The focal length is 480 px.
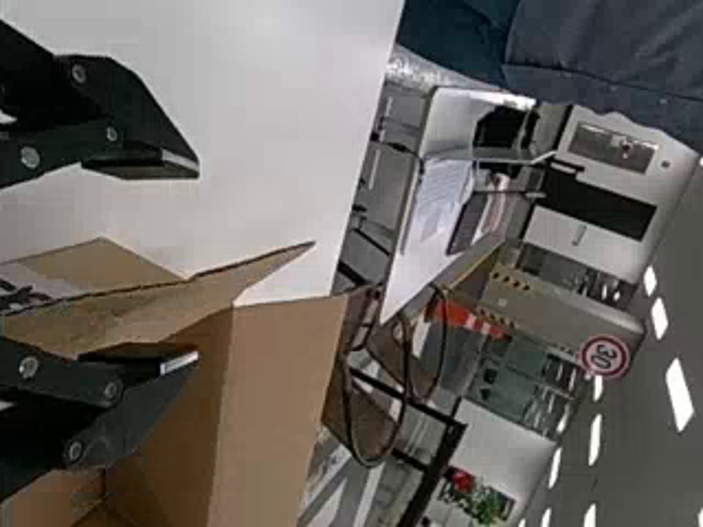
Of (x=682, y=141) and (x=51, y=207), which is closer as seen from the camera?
(x=51, y=207)

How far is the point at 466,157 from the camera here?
3.460ft

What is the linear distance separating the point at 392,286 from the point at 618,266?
905.5cm

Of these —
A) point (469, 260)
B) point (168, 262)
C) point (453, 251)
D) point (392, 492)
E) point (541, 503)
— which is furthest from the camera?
point (541, 503)

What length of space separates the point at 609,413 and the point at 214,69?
8142mm

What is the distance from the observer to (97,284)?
24.6 cm

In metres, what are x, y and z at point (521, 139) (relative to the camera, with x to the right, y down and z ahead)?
(0.523, -0.382, 1.413)

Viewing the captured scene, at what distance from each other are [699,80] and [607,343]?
428.3 centimetres

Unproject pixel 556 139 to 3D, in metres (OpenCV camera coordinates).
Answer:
(4.007, -2.427, 8.904)

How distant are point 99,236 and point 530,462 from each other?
32.168ft

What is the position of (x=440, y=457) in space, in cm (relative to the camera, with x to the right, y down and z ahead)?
(36.7, 79.9, 192.2)

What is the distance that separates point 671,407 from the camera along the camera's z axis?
185.47 inches

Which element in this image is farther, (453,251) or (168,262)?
(453,251)

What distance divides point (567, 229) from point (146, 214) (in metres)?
9.812

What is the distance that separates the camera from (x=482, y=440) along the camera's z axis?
889.2 centimetres

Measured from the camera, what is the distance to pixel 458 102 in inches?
43.66

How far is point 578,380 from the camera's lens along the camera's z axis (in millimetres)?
8707

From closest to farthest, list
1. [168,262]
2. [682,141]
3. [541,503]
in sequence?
[168,262]
[682,141]
[541,503]

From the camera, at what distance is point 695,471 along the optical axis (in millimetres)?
3681

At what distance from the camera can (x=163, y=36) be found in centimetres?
28.0

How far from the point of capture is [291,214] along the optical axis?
46.7 centimetres

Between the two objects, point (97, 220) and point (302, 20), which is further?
point (302, 20)

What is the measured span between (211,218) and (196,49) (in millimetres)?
122
